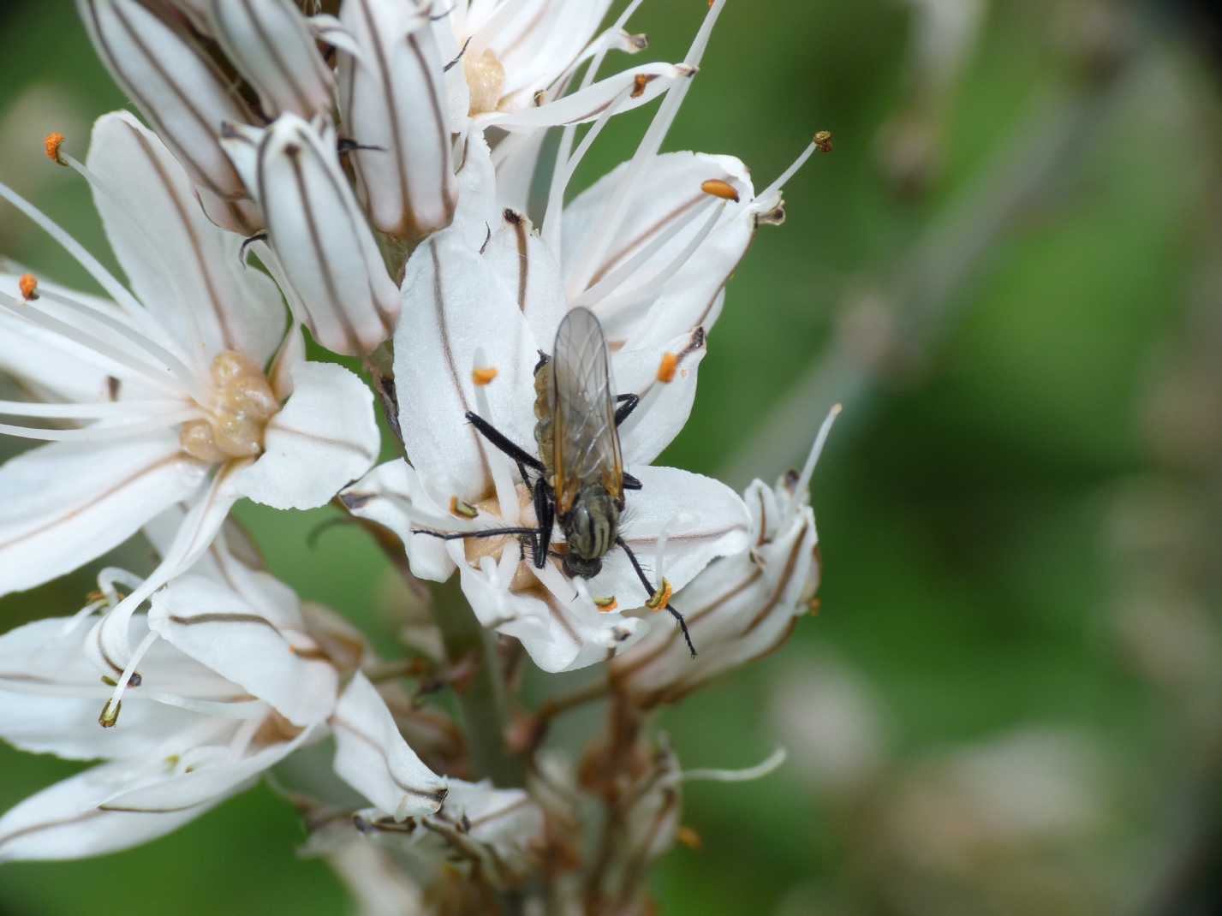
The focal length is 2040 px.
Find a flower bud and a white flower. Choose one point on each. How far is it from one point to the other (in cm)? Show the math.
Flower bud: pixel (318, 234), depth ≈ 7.9 cm
White flower: pixel (479, 474), depth ≈ 8.7 cm
Difference across the image ≈ 1.1 cm
Depth difference = 8.7 − 7.9 = 0.8 cm
Total distance = √(difference across the image² + depth difference²) = √(1.1² + 0.8²) = 1.4 cm
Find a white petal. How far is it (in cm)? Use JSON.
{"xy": [449, 364], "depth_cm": 8.4}
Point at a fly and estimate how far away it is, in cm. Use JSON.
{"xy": [575, 460], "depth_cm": 8.5}
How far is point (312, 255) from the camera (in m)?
0.079
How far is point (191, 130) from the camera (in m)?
0.081
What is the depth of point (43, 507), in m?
0.089
